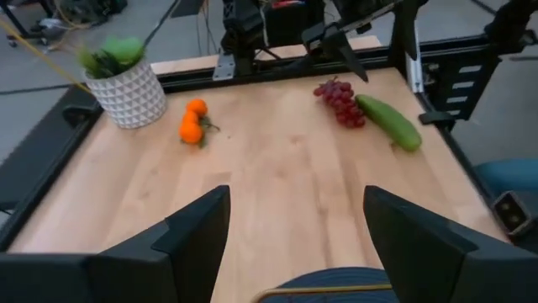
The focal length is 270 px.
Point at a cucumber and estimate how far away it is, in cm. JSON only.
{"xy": [400, 130], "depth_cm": 46.1}
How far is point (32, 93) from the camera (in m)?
2.752
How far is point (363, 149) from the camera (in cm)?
47.9
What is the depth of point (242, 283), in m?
0.348
